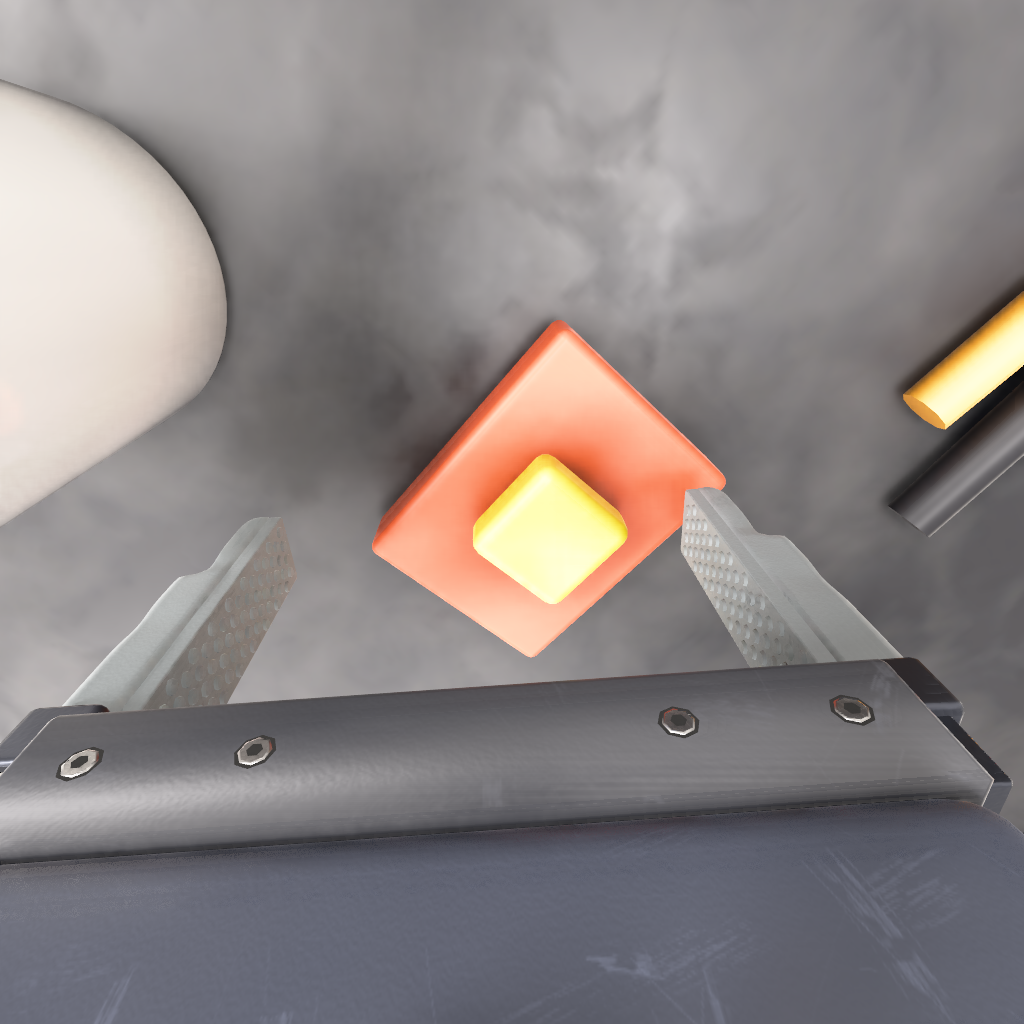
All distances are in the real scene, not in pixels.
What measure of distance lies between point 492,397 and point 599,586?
0.070 metres

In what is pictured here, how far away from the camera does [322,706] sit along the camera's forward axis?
74 mm

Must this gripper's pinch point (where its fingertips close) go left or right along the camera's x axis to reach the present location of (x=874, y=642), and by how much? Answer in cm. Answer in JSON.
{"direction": "right", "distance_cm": 6.9}

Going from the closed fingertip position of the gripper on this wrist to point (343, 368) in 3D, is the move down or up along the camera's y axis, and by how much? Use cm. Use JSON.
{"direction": "up", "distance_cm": 5.0}

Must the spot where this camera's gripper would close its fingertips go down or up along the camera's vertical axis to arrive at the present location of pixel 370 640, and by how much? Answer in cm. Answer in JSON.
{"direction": "down", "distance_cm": 4.3}

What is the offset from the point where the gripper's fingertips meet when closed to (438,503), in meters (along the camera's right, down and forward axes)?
(-0.015, -0.009, 0.009)

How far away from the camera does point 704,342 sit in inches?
6.95

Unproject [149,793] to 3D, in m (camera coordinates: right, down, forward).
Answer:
(-0.040, 0.031, 0.064)

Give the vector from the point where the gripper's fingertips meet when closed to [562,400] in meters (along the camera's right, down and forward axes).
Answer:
(0.021, -0.037, -0.003)

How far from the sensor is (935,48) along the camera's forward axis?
14.6 centimetres

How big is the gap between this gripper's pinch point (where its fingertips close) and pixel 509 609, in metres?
0.039

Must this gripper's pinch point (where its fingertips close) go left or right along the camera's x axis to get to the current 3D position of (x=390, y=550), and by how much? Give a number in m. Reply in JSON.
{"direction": "left", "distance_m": 0.031}

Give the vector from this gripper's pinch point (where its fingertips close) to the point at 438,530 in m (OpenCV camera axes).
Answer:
(-0.015, 0.000, 0.014)

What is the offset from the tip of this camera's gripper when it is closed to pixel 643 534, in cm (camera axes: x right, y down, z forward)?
(4.8, 0.1, 1.7)

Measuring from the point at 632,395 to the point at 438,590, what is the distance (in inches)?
3.37

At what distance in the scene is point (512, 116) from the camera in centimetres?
14.9

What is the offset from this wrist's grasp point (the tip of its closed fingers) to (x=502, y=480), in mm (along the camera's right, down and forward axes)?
(4, -15, 7)

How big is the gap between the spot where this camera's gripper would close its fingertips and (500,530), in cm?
0.5

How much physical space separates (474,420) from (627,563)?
66 mm

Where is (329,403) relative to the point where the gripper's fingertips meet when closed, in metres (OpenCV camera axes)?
(-0.050, -0.040, 0.017)
